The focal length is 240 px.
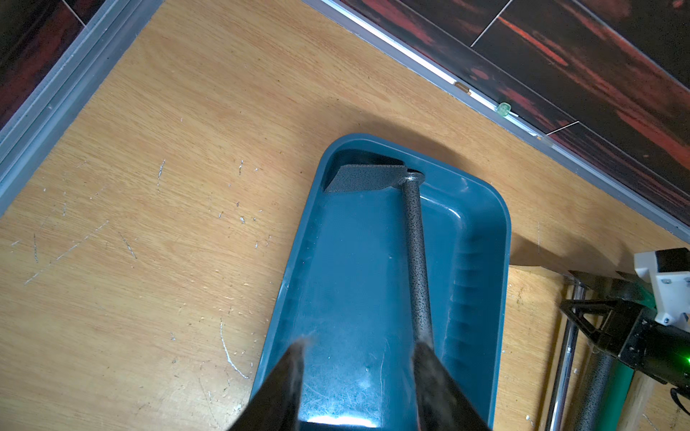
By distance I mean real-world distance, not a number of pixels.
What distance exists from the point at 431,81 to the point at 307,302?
0.377 m

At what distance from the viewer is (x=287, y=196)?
1.022 feet

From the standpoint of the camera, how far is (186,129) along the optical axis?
0.295m

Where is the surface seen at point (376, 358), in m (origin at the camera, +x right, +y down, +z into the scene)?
(0.031, 0.168, 0.305)

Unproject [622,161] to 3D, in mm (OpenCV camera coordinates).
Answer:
(489, -94, 435)

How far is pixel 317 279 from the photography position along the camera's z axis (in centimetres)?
30.1

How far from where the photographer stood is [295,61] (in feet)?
1.133

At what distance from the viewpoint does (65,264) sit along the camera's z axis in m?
0.247

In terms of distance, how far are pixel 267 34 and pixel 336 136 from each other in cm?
16.7

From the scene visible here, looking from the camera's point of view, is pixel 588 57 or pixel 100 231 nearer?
pixel 100 231

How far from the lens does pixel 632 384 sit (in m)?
0.381

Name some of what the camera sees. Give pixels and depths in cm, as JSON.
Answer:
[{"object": "blade", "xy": [367, 179], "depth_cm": 29.0}]

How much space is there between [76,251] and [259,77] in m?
0.277

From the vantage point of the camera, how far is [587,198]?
1.488 feet

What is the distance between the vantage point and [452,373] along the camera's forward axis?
12.21 inches

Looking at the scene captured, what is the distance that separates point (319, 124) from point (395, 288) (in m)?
0.237

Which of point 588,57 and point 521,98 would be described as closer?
point 588,57
